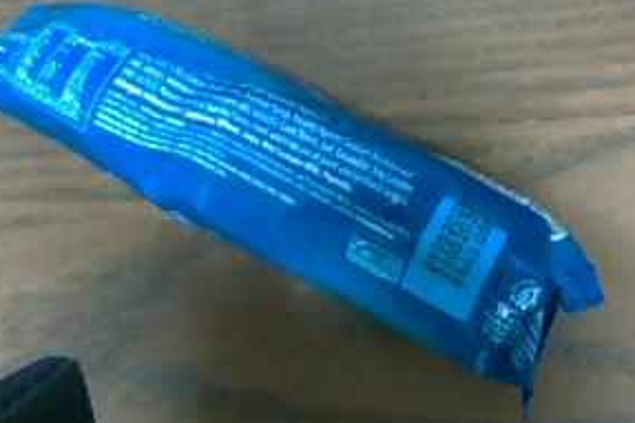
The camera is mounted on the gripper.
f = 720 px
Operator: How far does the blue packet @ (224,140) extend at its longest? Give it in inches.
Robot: 6.1 in.
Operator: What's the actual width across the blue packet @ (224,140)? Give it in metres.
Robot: 0.044 m.
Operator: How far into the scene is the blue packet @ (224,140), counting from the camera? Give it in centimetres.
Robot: 17.6 cm.
